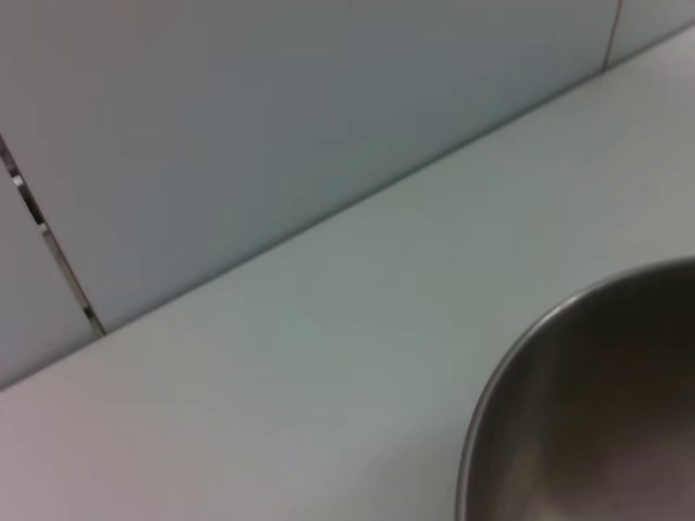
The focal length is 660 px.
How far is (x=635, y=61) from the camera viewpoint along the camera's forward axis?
0.509 m

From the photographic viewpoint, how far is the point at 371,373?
0.326m

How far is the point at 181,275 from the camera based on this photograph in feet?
1.187

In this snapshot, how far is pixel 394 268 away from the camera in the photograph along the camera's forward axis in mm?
374

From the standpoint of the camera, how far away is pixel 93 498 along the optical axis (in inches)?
11.44

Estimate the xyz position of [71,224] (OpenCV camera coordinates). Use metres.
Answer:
(-0.123, -0.018, 0.304)

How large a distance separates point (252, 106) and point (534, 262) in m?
0.176

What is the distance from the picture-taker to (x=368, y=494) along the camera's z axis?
283 mm

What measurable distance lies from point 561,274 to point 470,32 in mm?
147

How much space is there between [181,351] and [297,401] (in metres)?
0.070

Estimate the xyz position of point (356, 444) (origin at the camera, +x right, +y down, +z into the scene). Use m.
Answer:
(0.007, 0.082, 0.300)

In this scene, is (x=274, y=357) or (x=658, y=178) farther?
(x=658, y=178)

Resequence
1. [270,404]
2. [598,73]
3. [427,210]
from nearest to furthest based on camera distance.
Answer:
[270,404]
[427,210]
[598,73]

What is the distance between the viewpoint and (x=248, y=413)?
0.315 m

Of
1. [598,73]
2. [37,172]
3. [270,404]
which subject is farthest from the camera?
[598,73]

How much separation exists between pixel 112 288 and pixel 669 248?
0.991 ft

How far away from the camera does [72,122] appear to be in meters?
0.275

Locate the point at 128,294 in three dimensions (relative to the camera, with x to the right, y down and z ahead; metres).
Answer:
(-0.111, 0.017, 0.348)

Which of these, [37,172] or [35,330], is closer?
[37,172]

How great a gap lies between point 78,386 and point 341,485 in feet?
0.468

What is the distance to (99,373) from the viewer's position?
337mm

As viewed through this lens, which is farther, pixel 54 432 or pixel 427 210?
pixel 427 210
